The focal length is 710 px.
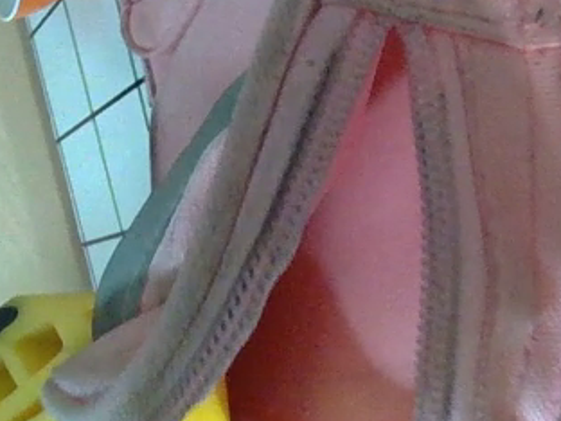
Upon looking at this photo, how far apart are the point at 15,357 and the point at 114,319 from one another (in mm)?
31

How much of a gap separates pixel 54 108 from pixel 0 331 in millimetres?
545

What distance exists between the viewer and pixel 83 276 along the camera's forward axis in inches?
28.25

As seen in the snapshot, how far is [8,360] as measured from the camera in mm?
163

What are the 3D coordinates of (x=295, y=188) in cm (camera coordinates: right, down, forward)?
(0.2, -0.3, 10.1)

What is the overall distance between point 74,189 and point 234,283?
608 mm

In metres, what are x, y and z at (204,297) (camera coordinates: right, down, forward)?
(-0.011, 0.013, 0.106)

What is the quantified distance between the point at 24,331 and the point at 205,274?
0.08 meters

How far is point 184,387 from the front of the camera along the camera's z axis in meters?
0.11

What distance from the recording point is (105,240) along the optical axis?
2.119 feet

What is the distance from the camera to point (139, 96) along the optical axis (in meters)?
0.52

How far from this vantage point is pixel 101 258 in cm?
66.0

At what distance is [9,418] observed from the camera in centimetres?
15.3

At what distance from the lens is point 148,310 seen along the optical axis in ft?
0.45

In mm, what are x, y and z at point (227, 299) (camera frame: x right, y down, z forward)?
(-7, 13, 105)

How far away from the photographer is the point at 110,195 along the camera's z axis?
61.0 centimetres
